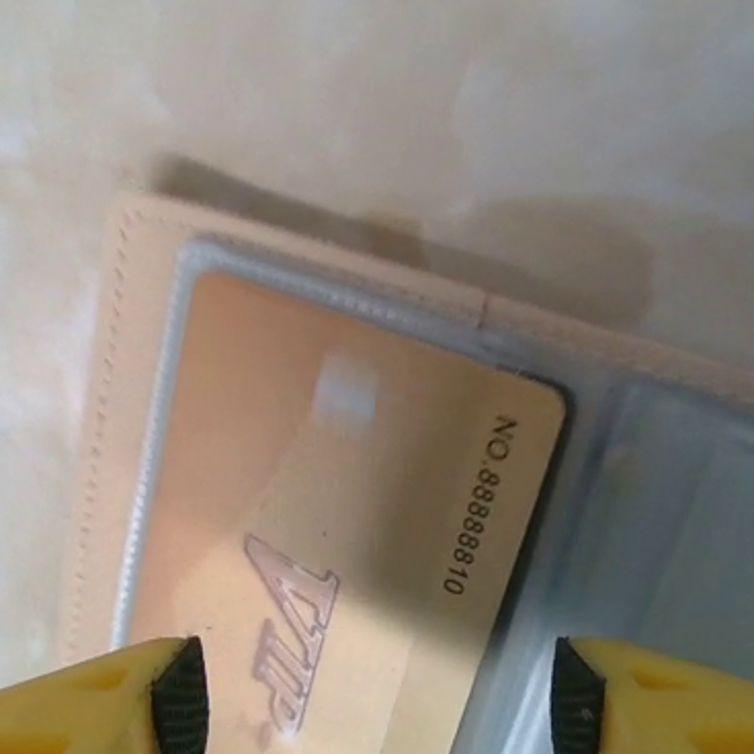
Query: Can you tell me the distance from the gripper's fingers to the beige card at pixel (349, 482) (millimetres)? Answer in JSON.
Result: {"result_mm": 27}
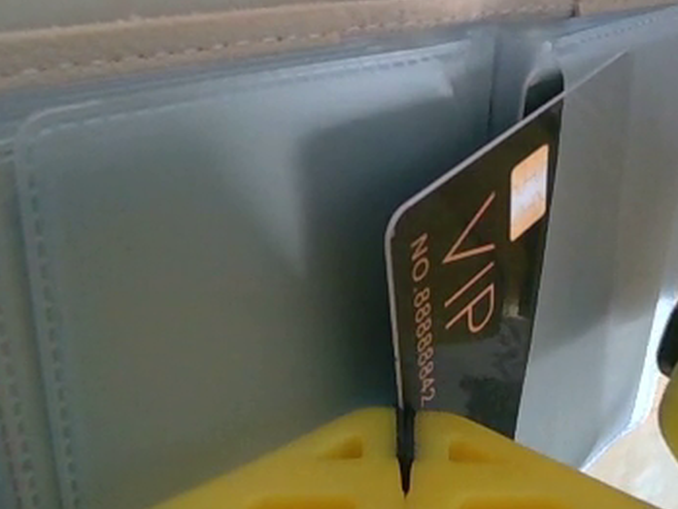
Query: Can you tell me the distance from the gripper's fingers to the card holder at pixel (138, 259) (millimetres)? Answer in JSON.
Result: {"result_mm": 40}
